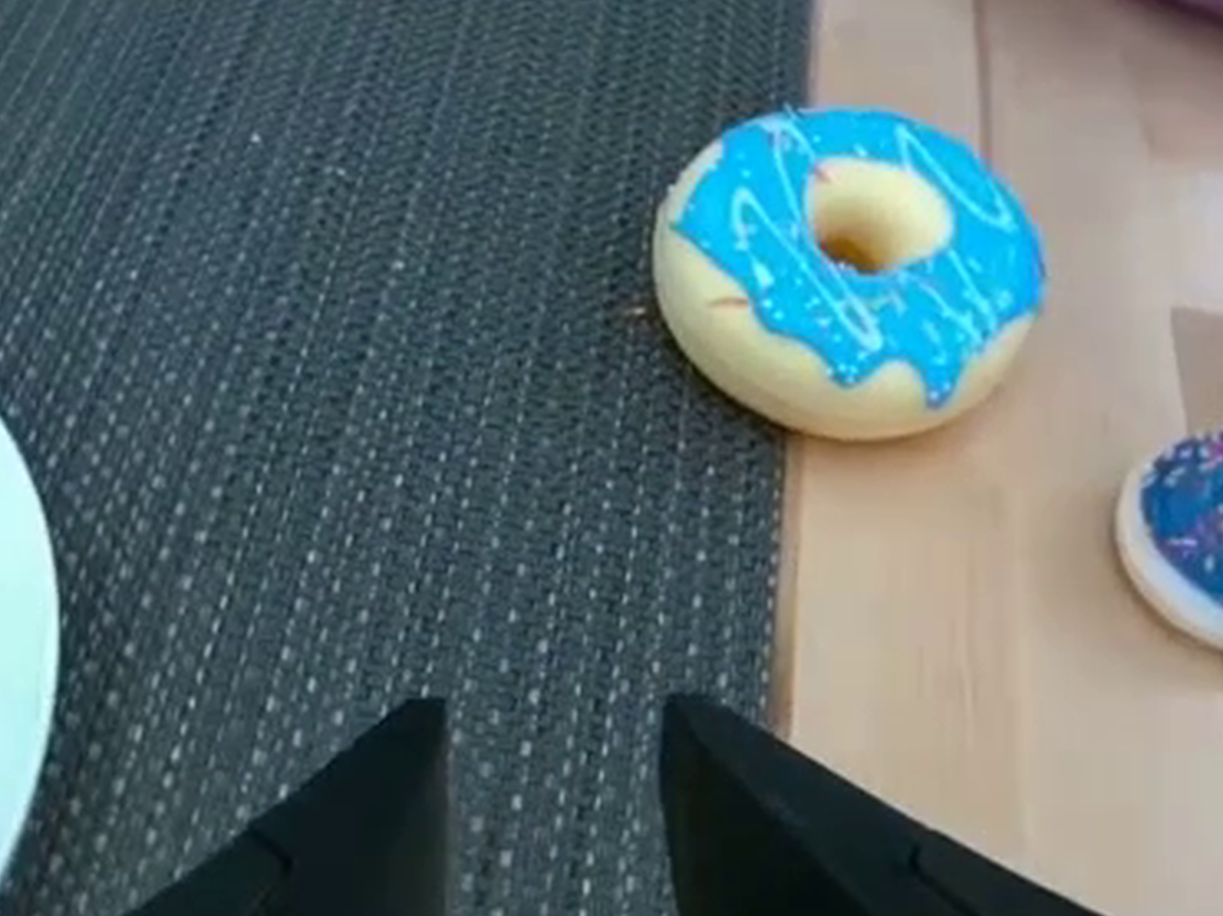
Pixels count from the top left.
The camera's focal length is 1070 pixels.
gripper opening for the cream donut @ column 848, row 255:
80 millimetres
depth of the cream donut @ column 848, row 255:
235 millimetres
